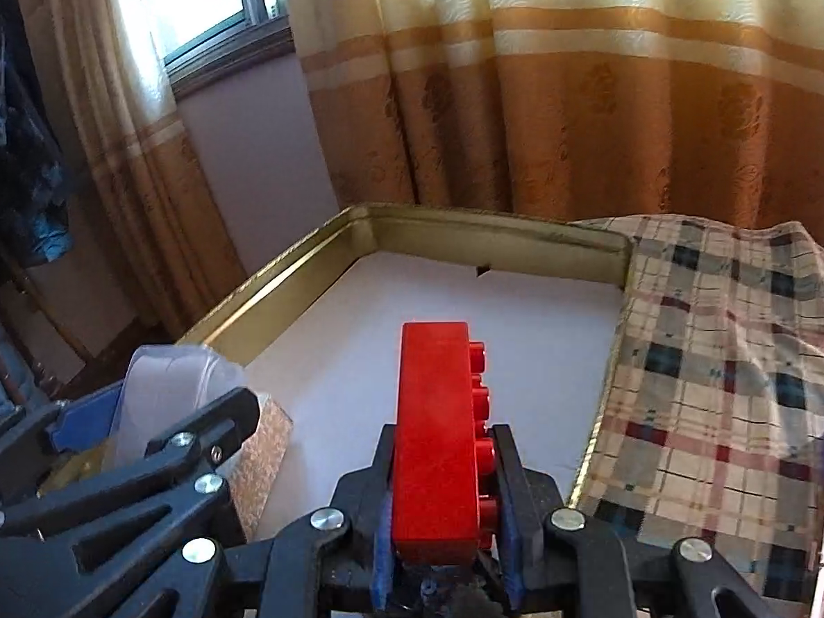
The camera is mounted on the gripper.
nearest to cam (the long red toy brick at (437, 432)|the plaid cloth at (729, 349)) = long red toy brick
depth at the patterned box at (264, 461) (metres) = 0.16
